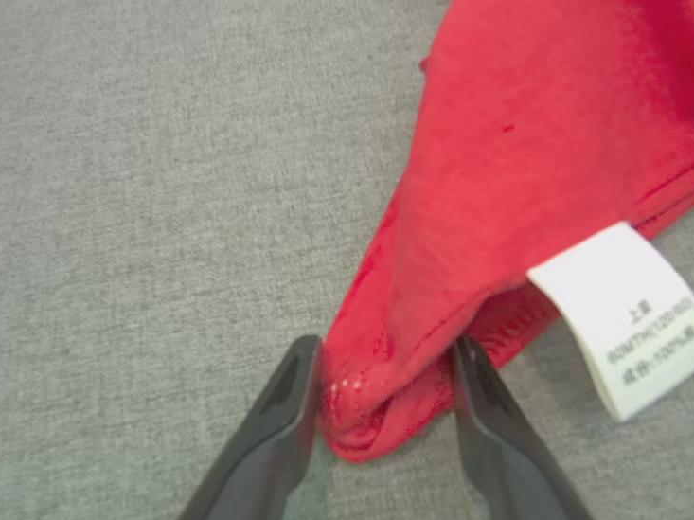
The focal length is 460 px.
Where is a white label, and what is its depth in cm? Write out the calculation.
Position in the image: (625, 318)
Edges: (585, 240), (673, 388)
Size in pixels = sqrt((673 - 585)**2 + (388 - 240)**2) = 172 px
True size ~ 3.2 cm
Depth = focal length * true size / size in pixels = 460 * 3.2 / 172 = 8.6 cm
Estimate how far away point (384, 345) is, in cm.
9.9
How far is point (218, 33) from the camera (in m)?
0.160
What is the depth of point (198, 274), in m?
0.118
